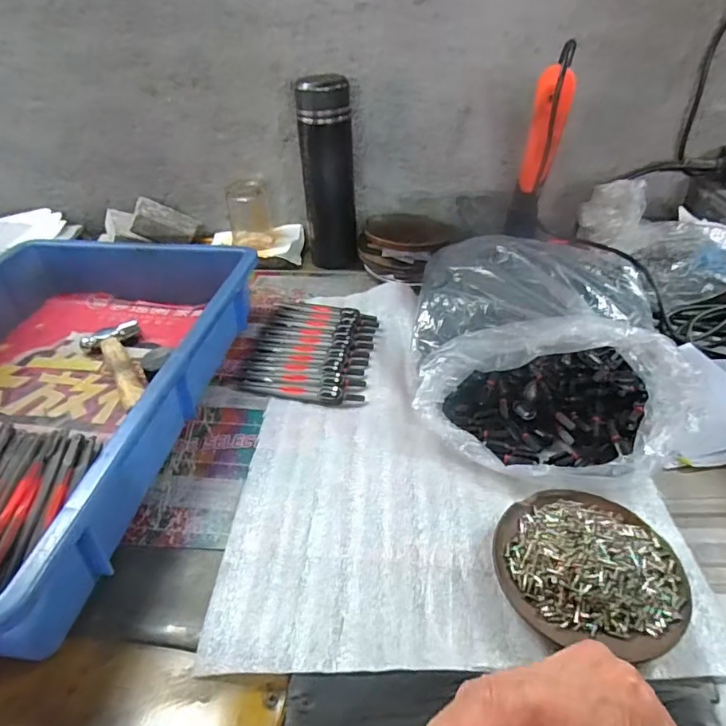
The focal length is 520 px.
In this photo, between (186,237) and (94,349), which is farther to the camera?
(186,237)

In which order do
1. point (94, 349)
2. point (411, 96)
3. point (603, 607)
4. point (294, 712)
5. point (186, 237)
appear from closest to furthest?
1. point (294, 712)
2. point (603, 607)
3. point (94, 349)
4. point (411, 96)
5. point (186, 237)

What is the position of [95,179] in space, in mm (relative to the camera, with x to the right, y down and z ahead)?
(-380, -260, 731)

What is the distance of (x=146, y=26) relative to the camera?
620 millimetres

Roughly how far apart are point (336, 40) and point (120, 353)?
43.8 cm

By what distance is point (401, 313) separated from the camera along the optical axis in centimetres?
58.1

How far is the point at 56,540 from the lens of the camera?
0.923 feet

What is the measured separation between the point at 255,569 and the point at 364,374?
0.726 feet

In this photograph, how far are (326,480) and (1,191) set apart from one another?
682 mm

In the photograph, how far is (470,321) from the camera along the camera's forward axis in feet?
1.541

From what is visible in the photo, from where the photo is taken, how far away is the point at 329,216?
2.163ft

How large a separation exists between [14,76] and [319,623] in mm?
761

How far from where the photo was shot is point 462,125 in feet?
2.147

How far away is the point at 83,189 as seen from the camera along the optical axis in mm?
732

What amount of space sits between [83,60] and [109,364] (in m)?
0.430

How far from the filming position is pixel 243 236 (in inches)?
27.94

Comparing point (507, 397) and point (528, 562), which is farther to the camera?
point (507, 397)

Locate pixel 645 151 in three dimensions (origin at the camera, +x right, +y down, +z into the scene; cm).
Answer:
(36.1, -26.9, 65.6)

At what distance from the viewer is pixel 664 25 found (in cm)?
57.8

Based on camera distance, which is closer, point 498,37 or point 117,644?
point 117,644

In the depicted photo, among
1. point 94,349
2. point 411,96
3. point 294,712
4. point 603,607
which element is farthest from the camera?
point 411,96

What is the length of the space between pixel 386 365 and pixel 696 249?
0.374 meters

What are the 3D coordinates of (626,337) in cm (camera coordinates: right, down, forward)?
(19.8, -1.9, 38.6)
